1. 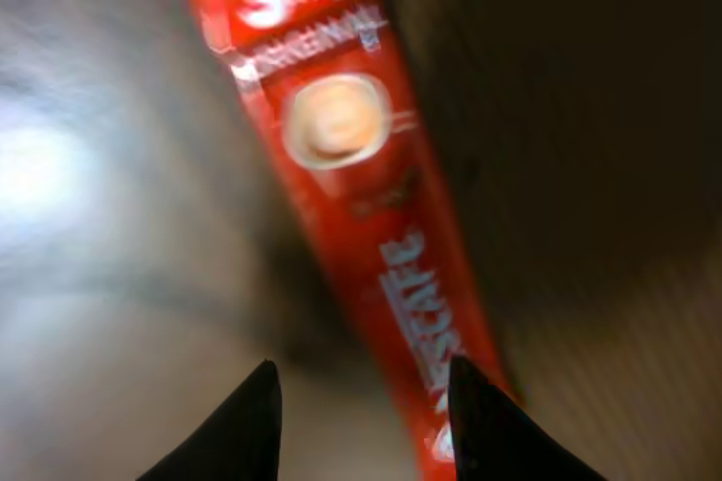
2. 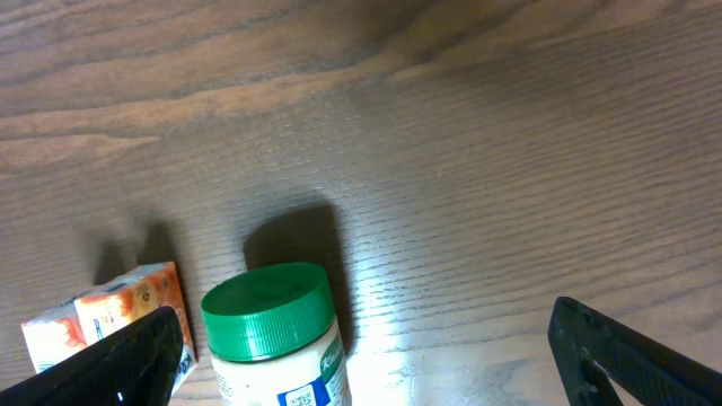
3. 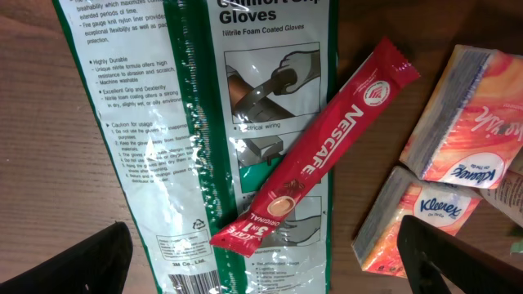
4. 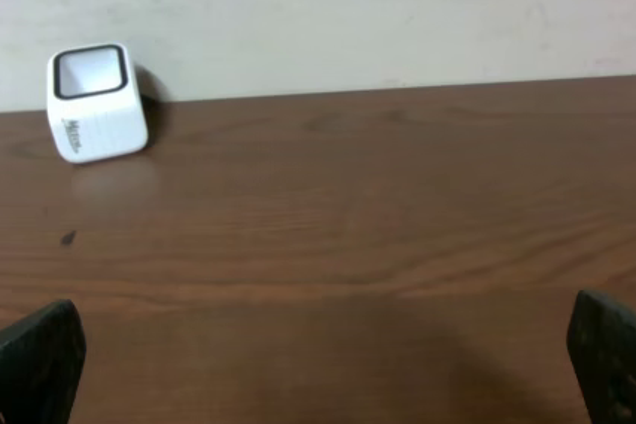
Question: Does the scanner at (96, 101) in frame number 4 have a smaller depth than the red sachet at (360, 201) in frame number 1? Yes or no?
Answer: No.

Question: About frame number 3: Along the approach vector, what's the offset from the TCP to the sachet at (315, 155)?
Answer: 0.062 meters.

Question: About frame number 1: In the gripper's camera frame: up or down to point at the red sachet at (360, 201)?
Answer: Up.

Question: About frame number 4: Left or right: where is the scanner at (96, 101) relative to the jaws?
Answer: Left.

